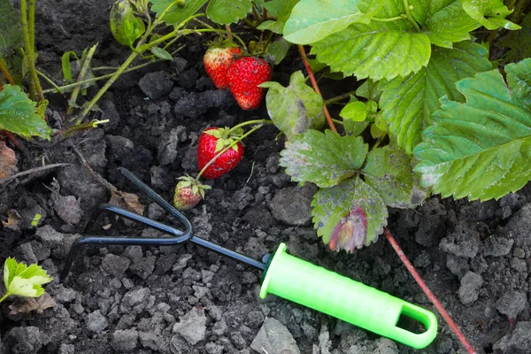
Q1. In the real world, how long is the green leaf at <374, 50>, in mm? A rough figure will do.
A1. 76 mm

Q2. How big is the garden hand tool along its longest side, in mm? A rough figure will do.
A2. 224 mm

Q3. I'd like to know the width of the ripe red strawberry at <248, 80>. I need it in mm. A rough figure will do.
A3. 30 mm

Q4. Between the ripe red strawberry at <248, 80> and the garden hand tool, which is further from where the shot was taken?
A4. the ripe red strawberry

